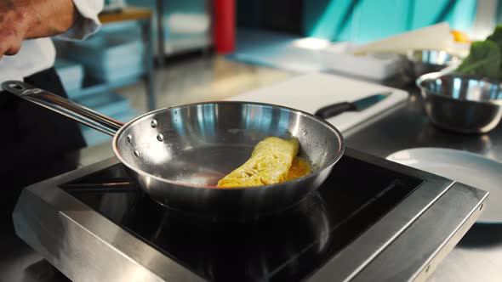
Taking depth into account, the omelette at (268, 165) and the spot at pixel (77, 181) are 26.1 centimetres apart.
The spot at pixel (47, 188) and the spot at pixel (227, 161) are 25.3 centimetres apart.
The photo places the omelette at (268, 165) at a depth of 94.5 centimetres.
Seen from the camera, the spot at pixel (227, 161) lies at a depth of 101.1 centimetres.
From the lens, the spot at pixel (76, 181) is about 94.9 centimetres away.
